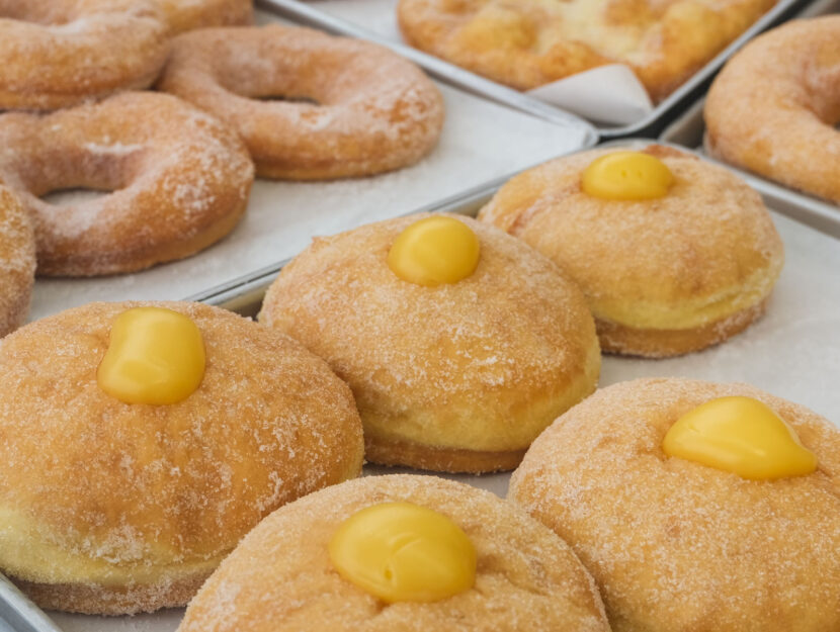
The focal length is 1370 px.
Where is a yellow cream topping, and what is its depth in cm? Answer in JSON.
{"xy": [739, 441], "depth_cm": 32.9}
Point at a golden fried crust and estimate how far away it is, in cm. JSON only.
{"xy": [442, 343], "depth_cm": 38.2}
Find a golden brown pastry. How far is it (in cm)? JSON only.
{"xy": [336, 603], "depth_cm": 28.9}
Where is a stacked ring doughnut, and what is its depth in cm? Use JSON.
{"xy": [323, 74], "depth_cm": 57.7}
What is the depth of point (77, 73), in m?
0.488
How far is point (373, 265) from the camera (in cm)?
40.0
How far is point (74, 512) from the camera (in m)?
0.327
